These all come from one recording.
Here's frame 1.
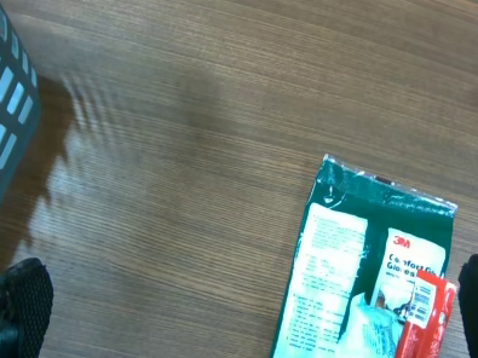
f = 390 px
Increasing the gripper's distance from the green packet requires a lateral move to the left.
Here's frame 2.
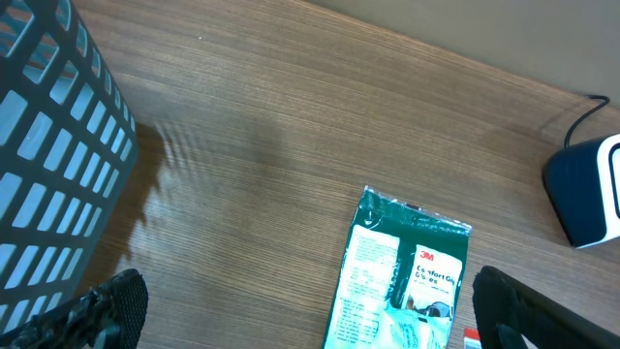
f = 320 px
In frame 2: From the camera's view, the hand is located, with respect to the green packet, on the left.
